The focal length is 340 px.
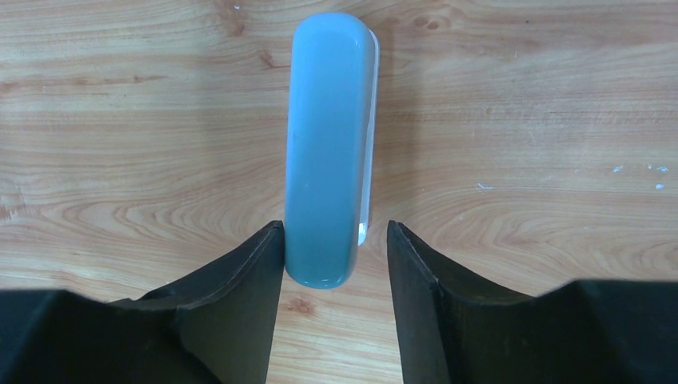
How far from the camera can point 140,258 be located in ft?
0.747

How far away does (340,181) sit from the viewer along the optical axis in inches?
4.85

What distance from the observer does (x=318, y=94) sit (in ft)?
0.384

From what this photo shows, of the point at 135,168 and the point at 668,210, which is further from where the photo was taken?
the point at 135,168

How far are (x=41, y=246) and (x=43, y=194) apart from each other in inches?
1.80

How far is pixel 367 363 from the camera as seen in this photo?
21.4cm

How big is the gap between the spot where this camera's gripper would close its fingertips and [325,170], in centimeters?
3.7

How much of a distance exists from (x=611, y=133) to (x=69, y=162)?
0.952ft

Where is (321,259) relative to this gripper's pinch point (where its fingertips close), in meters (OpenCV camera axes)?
(0.000, 0.008, -0.021)

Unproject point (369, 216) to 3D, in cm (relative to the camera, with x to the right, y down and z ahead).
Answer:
(1.8, 1.4, 17.8)

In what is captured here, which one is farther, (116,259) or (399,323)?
(116,259)

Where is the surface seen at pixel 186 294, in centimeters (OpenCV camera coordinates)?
(-3.2, 2.2, 7.3)

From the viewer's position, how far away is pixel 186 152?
0.191 metres

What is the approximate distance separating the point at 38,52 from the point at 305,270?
19.8 centimetres

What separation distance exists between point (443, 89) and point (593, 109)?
6.0cm

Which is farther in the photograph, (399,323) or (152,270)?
(152,270)

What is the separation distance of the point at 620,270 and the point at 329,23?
170mm

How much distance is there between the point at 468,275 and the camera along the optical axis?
87 millimetres

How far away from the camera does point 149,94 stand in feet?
0.601

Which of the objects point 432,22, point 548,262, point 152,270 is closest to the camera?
point 432,22

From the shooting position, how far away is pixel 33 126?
0.687 feet

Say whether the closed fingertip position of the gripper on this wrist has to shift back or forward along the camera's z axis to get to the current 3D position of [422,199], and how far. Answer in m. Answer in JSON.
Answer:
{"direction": "forward", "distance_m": 0.019}

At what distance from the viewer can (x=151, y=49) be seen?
6.85 inches

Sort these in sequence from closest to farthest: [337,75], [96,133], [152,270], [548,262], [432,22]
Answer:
[337,75], [432,22], [548,262], [96,133], [152,270]

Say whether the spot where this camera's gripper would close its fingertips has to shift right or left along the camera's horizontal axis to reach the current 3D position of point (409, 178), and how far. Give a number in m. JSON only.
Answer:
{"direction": "right", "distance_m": 0.042}

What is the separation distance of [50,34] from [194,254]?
145mm

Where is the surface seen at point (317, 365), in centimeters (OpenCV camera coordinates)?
(-1.2, 11.5, 22.4)
